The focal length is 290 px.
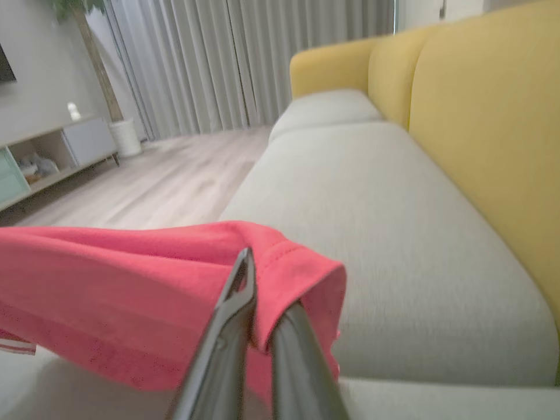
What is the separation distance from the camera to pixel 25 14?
221.2 centimetres

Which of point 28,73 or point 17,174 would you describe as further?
point 28,73

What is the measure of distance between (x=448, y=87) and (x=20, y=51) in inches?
118.13

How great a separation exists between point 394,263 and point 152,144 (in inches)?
136.65

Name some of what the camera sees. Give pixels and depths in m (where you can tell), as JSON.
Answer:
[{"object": "yellow backrest", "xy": [524, 146], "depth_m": 0.492}, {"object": "seat cushion", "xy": [378, 233], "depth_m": 0.504}, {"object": "pink-red garment", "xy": [87, 279]}, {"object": "wood floor", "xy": [162, 186], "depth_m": 1.969}]

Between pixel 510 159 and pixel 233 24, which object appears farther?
pixel 233 24

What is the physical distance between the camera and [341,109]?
5.306ft

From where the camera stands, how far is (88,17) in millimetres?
2833

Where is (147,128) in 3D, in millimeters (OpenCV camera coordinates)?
(-1674, -1027, 3580)

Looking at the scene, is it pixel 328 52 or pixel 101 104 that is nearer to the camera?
pixel 328 52

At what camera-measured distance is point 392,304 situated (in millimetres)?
384

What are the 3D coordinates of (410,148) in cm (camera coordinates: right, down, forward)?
(38.7, -18.2, 90.6)

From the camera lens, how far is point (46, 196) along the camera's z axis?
7.176 ft

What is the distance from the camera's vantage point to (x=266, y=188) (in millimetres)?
751

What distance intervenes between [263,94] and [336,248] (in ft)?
10.141

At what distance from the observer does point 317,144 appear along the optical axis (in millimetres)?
1020

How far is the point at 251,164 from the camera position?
212.7 cm

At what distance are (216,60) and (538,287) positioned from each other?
339.7 cm
